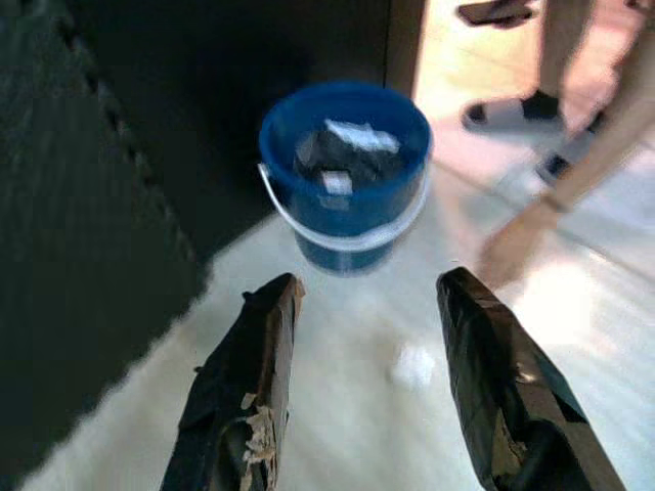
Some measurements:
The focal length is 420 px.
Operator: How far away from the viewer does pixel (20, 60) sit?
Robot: Approx. 14.6 inches
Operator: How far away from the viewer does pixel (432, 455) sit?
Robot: Approx. 24.7 inches
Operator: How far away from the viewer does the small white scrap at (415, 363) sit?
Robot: Approx. 28.3 inches
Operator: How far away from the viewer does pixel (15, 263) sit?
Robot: Approx. 17.7 inches
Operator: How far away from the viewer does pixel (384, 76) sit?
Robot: Approx. 35.4 inches
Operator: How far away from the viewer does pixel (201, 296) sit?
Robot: Approx. 32.5 inches
